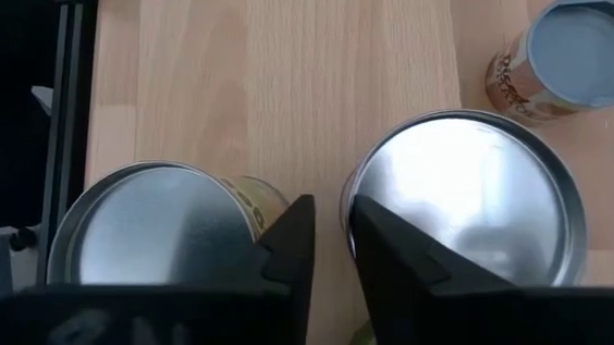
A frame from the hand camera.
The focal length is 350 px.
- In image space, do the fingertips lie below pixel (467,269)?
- No.
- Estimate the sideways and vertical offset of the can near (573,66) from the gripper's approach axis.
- Right by 13.4 cm, then up by 3.1 cm.
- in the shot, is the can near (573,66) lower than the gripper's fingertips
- No.
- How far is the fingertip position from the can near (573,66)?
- 16.8 cm.
